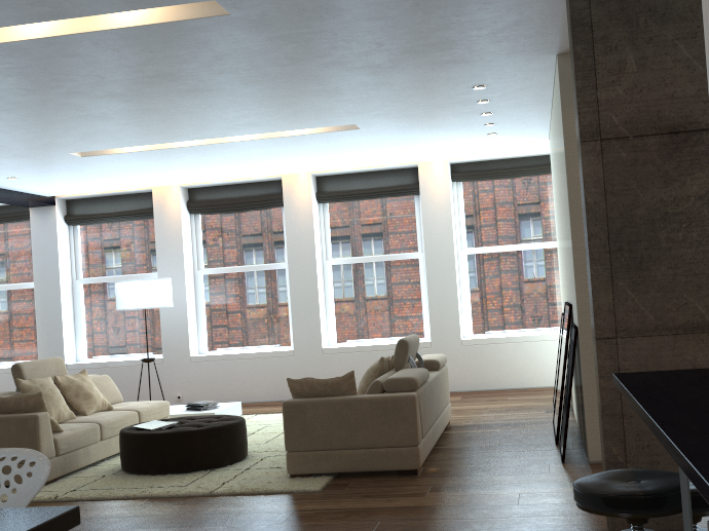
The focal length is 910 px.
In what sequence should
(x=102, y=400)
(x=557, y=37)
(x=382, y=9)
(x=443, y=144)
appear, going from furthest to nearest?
(x=443, y=144) → (x=102, y=400) → (x=557, y=37) → (x=382, y=9)

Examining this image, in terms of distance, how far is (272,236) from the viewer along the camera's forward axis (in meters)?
12.6

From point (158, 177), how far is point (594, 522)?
799 centimetres

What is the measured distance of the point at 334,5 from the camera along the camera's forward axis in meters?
5.23

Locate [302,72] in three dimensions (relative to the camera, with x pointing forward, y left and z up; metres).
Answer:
(6.72, 0.38, 1.42)

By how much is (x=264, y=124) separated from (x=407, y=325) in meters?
4.47

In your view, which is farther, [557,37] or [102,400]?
[102,400]

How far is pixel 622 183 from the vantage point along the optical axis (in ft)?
15.0

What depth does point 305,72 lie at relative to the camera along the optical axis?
265 inches

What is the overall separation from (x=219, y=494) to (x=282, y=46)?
3112 mm

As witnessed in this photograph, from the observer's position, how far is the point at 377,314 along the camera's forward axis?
40.3 feet

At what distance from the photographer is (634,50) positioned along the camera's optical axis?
15.0 ft

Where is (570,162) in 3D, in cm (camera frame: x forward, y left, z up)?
(662, -158, 75)

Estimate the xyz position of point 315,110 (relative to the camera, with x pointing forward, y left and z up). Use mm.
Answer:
(8096, 340, 1376)

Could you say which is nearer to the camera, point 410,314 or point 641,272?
point 641,272

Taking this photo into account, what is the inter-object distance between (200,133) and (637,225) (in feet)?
17.2

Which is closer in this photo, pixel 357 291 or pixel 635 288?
pixel 635 288

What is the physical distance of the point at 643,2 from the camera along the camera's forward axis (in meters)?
4.57

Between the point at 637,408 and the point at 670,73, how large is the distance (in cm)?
234

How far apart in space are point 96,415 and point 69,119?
2742 mm

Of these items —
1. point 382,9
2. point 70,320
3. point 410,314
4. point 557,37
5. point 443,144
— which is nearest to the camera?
point 382,9

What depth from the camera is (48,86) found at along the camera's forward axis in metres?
6.67

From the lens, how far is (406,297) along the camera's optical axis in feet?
40.1
